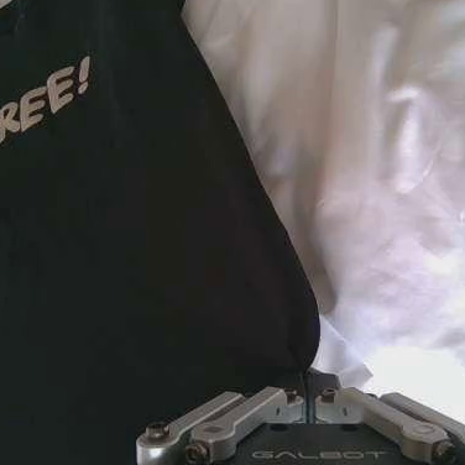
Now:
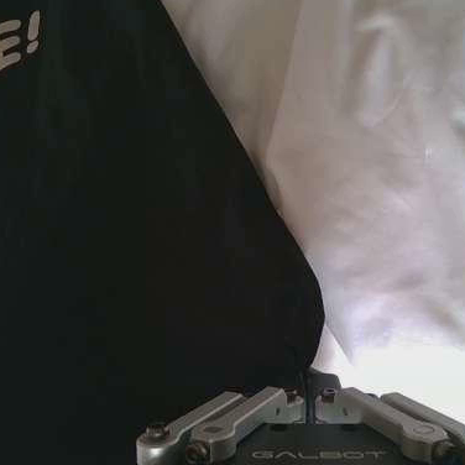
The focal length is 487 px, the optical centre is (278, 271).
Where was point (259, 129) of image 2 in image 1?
[301, 196]
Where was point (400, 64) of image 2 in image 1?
[429, 134]
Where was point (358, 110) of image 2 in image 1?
[393, 178]
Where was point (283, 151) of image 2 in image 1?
[326, 218]
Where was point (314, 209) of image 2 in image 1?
[358, 272]
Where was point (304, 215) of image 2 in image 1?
[349, 278]
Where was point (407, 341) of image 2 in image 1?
[453, 391]
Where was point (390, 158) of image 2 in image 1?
[426, 223]
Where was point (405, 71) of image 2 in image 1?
[435, 140]
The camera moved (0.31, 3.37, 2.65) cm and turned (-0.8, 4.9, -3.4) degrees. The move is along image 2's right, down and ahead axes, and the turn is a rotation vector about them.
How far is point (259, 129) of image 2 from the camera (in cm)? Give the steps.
Same point in image 1: (301, 196)
Lens distortion: small
Without the rotation = (301, 196) rotated by (0.8, -4.9, 3.4) degrees = (264, 189)
Parallax in y = 189 − 129 = 60 px
Pixels from centre = 189 − 271 = -82 px
Depth = (focal length × move down − pixels from centre × move ahead) ÷ parallax = (487 × 3.37 − (-82) × 2.65) ÷ 60 = (1641.19 − (-217.3)) ÷ 60 = 1858.49 ÷ 60 = 31.0 cm
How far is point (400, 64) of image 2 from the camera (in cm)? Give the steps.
Same point in image 1: (429, 134)
Lens distortion: small
Without the rotation = (429, 134) rotated by (0.8, -4.9, 3.4) degrees = (393, 138)
Parallax in y = 138 − 64 = 74 px
Pixels from centre = 138 − 271 = -133 px
Depth = (focal length × move down − pixels from centre × move ahead) ÷ parallax = (487 × 3.37 − (-133) × 2.65) ÷ 74 = (1641.19 − (-352.45)) ÷ 74 = 1993.64 ÷ 74 = 26.9 cm
